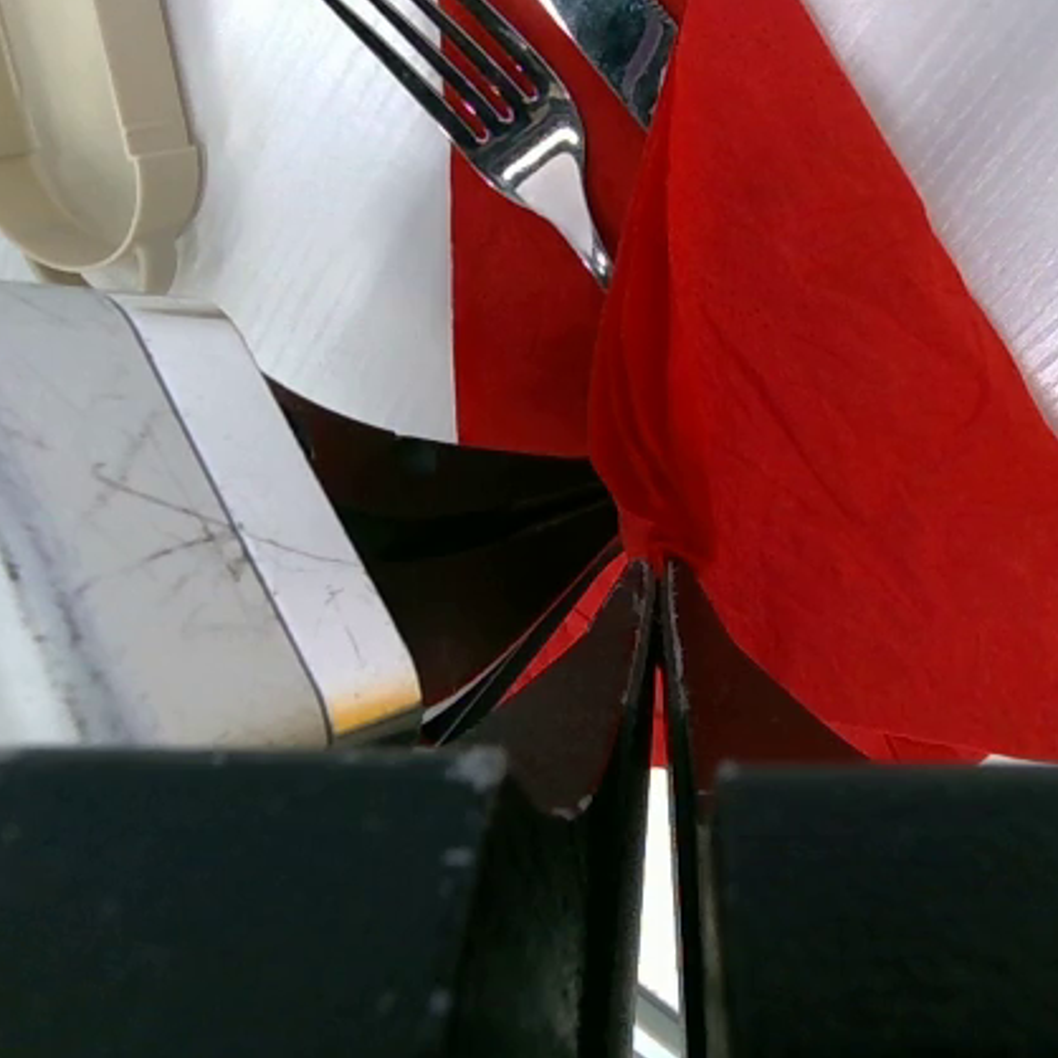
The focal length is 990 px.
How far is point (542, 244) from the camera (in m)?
0.21
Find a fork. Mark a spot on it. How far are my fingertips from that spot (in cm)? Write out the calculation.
Where the fingertips would meet: pixel (653, 579), depth ≈ 14.9 cm
Fork: pixel (512, 125), depth ≈ 20.1 cm
Forward = object depth - fingertip depth = 20.1 - 14.9 = 5.2 cm
Right of the fingertips ≈ -3.0 cm
Down from the fingertips ≈ -8.6 cm
Total distance = sqrt(forward^2 + right^2 + down^2) = sqrt(5.2^2 + (-3.0)^2 + (-8.6)^2) = 10.5 cm
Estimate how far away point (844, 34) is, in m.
0.18
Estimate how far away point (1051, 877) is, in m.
0.03
